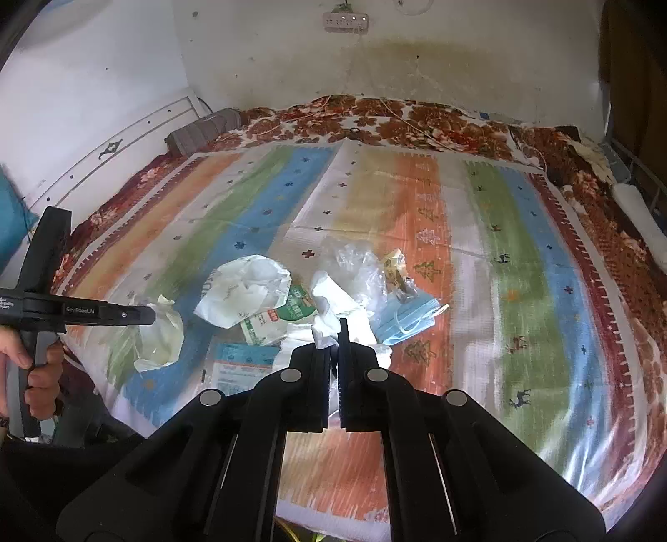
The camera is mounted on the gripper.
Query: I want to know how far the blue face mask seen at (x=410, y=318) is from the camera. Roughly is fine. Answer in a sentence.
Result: Looking through the camera, the blue face mask seen at (x=410, y=318) is about 30 centimetres away.
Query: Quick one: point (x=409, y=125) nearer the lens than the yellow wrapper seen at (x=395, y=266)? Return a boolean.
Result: false
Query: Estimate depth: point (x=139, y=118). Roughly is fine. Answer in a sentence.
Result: From the lens, point (x=139, y=118) is about 85 centimetres away.
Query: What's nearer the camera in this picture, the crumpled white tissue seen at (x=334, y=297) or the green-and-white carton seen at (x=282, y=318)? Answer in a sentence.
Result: Between the crumpled white tissue seen at (x=334, y=297) and the green-and-white carton seen at (x=282, y=318), the lens is nearest to the crumpled white tissue.
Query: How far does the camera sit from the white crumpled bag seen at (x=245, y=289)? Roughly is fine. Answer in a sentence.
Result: Seen from the camera, the white crumpled bag seen at (x=245, y=289) lies at a depth of 31 centimetres.
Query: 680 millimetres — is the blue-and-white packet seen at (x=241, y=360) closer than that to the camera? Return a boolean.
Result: true
